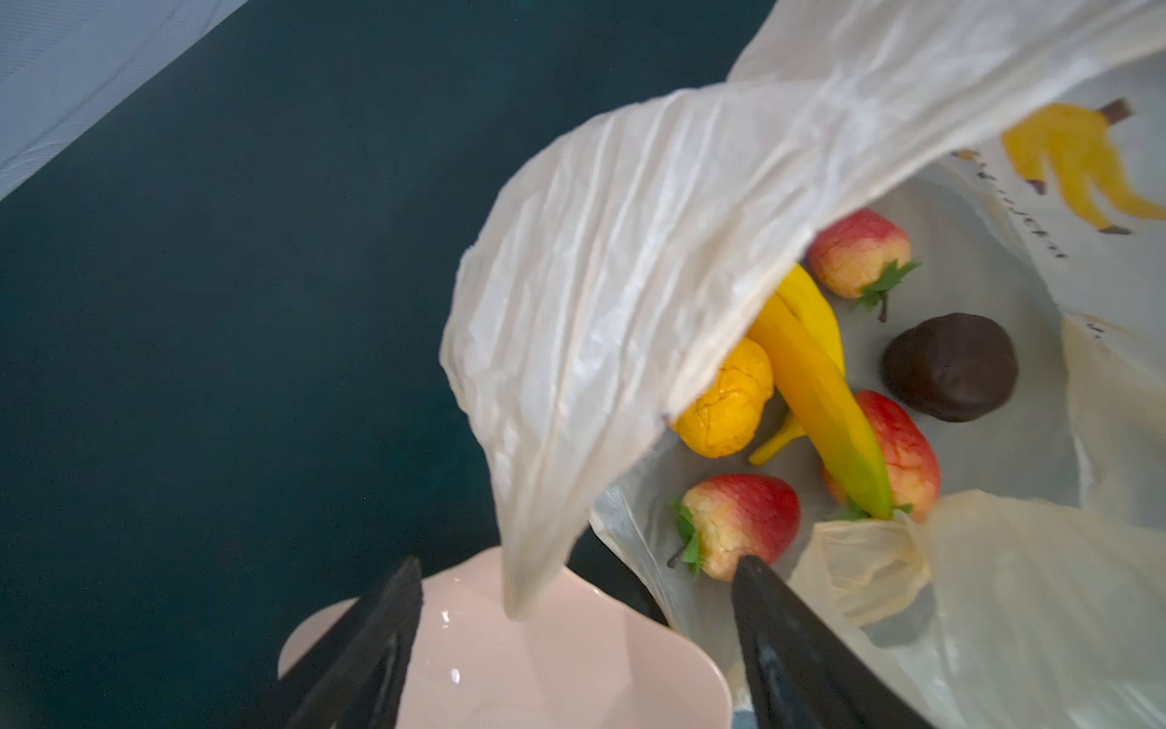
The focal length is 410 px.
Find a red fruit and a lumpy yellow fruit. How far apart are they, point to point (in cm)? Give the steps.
Red fruit: pixel (738, 514), depth ≈ 22.1 cm
Lumpy yellow fruit: pixel (718, 423), depth ≈ 21.7 cm
Gap across the image ≈ 4.9 cm
Depth gap = 22.1 - 21.7 = 0.4 cm
Distance = sqrt(gap across the image^2 + depth gap^2) = sqrt(4.9^2 + 0.4^2) = 4.9 cm
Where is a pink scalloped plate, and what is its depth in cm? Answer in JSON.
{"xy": [585, 666], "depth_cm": 21.7}
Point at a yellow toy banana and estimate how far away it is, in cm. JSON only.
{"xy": [808, 375], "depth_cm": 21.0}
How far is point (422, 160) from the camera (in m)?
0.298
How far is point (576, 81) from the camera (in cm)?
31.7
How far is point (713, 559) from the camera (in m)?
0.217
